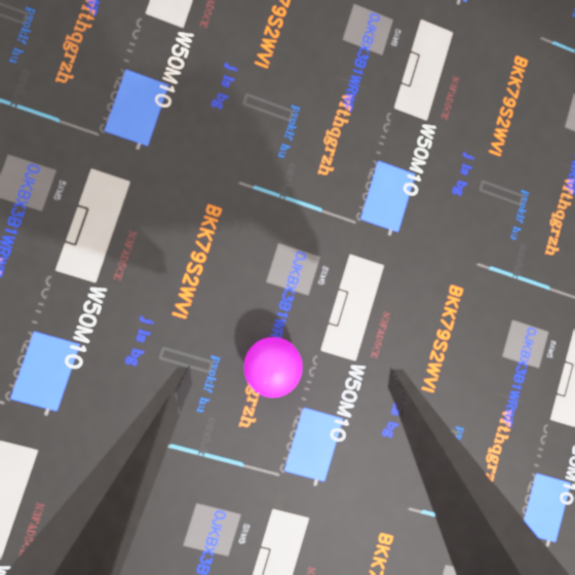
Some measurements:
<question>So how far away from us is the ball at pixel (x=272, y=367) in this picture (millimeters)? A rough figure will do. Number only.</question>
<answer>200</answer>
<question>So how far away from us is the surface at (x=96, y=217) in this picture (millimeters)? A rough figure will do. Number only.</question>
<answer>229</answer>
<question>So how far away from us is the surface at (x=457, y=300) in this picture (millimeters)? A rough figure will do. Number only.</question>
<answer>255</answer>
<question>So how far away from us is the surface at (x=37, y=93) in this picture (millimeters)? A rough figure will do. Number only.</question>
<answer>227</answer>
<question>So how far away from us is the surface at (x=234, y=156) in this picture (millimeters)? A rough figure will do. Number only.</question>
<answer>240</answer>
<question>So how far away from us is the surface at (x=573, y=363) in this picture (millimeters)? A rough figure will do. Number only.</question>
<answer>264</answer>
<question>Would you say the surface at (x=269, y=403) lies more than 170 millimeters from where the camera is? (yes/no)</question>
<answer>yes</answer>
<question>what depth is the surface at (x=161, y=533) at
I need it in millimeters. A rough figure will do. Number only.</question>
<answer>229</answer>
